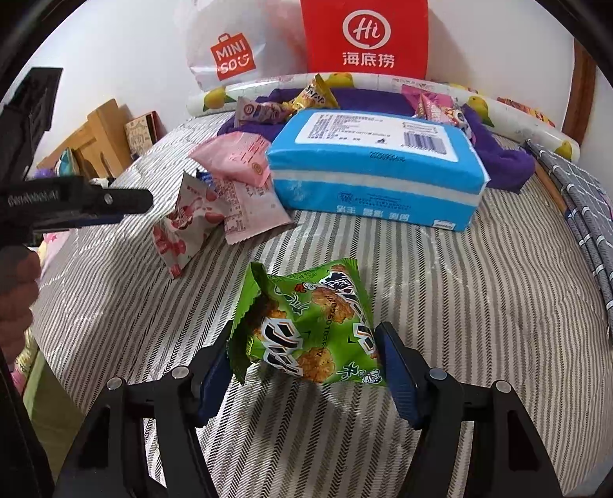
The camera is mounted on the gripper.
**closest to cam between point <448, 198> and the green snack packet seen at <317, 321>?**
green snack packet seen at <317, 321>

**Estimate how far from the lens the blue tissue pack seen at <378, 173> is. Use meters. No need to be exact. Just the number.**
0.15

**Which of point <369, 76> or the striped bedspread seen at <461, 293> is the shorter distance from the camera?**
striped bedspread seen at <461, 293>

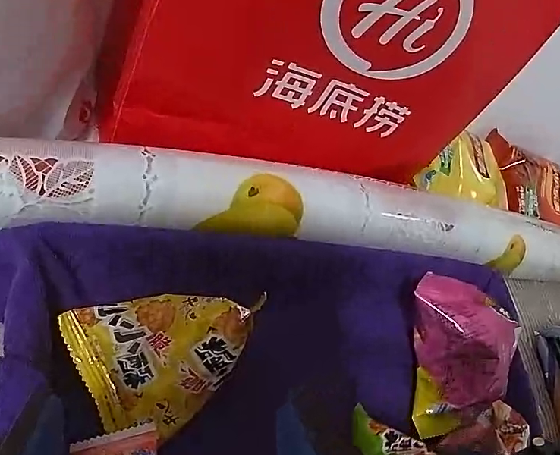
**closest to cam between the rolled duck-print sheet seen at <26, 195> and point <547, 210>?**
rolled duck-print sheet seen at <26, 195>

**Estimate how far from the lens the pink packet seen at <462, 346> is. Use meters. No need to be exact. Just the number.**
0.26

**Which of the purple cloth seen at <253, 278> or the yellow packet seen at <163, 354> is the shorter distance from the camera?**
yellow packet

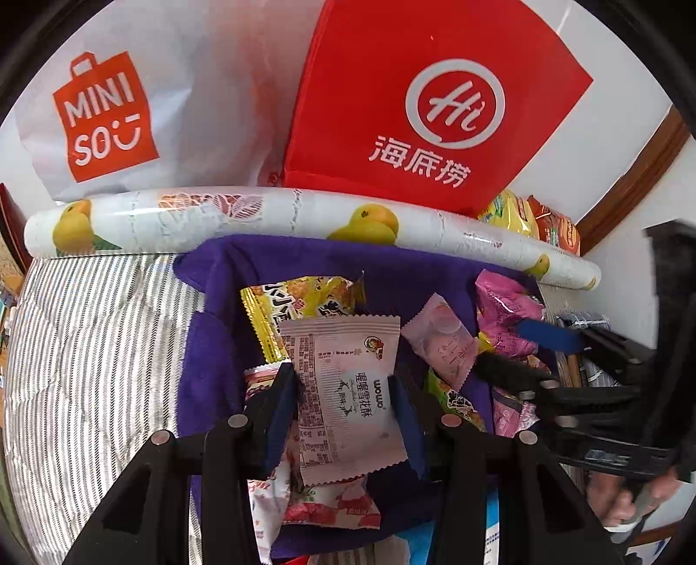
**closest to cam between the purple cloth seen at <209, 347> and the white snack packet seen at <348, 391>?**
white snack packet

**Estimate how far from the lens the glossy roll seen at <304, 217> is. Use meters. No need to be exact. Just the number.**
0.18

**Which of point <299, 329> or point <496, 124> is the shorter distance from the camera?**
point <299, 329>

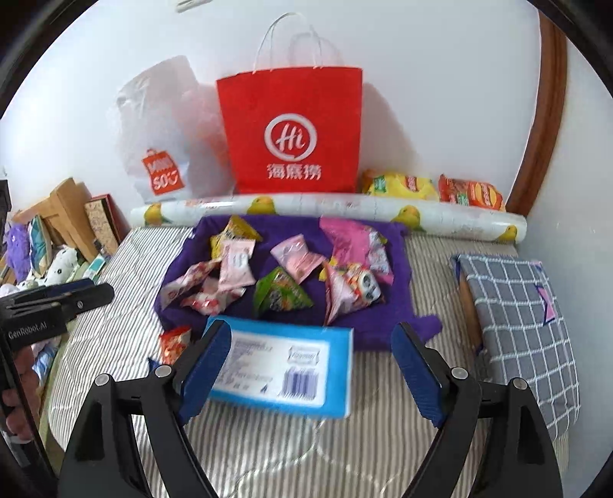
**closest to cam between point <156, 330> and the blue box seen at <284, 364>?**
blue box seen at <284, 364>

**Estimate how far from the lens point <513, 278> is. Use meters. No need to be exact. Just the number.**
0.29

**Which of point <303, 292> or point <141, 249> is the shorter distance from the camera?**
point <303, 292>

